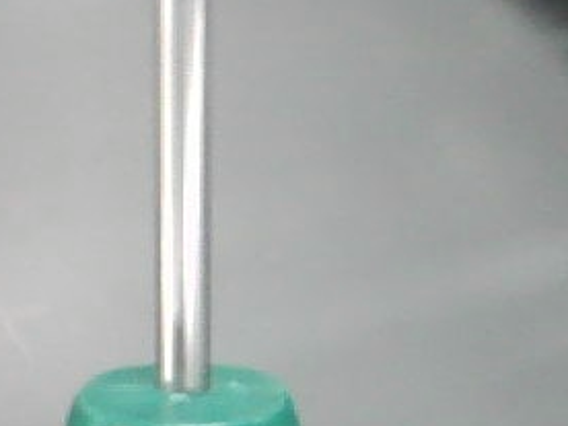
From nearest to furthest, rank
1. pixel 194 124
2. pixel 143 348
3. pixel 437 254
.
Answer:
1. pixel 194 124
2. pixel 143 348
3. pixel 437 254

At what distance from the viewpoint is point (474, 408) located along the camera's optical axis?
4.893ft

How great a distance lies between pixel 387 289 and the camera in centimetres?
162.8

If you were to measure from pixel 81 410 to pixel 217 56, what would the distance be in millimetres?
1661

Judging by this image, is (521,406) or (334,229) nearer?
(521,406)

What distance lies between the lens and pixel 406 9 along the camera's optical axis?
219.7cm

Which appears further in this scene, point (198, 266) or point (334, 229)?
point (334, 229)

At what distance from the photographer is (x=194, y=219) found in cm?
11.0

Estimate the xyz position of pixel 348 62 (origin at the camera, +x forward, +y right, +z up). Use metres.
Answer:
(2.039, 0.127, 0.295)

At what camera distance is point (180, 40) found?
3.91 inches

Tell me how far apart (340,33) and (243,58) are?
0.736 ft

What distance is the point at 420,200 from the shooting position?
5.856 ft

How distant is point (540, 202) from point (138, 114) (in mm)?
719

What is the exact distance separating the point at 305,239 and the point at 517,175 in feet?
1.42

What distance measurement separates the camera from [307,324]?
1556 mm

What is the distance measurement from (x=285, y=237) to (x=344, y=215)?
0.12 meters

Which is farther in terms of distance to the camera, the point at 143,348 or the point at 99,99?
the point at 99,99

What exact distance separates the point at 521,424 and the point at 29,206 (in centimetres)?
83.4

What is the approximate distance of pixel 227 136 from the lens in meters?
1.75

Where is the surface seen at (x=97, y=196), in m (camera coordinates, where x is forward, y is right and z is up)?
(1.683, -0.310, 0.029)

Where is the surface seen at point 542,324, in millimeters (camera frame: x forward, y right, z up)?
(1625, 400, -174)

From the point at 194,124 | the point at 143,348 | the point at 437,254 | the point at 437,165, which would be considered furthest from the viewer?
the point at 437,165

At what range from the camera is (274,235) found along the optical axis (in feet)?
5.51
